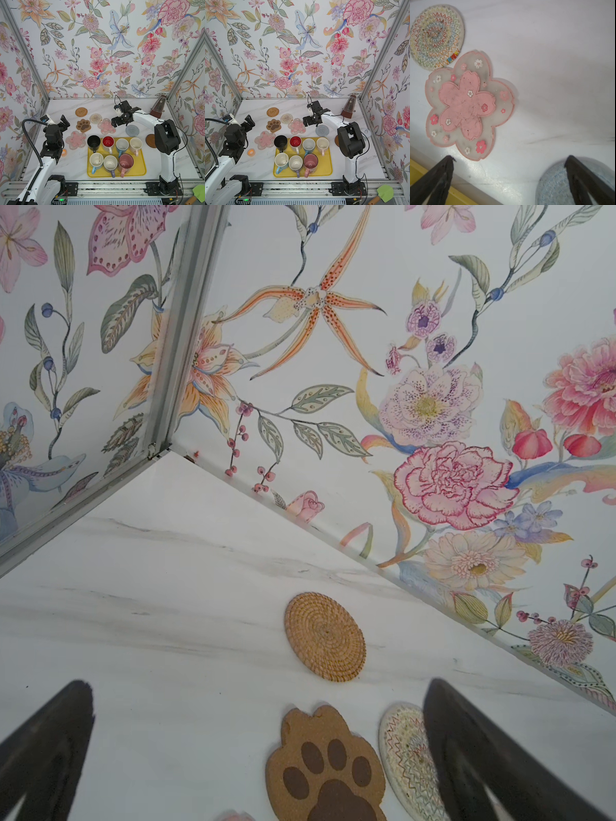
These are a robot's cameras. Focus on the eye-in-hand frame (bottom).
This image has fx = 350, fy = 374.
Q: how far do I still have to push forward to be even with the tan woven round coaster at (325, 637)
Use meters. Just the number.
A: 0.239
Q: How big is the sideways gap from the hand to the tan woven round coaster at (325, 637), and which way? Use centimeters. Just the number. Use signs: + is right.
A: 8.4
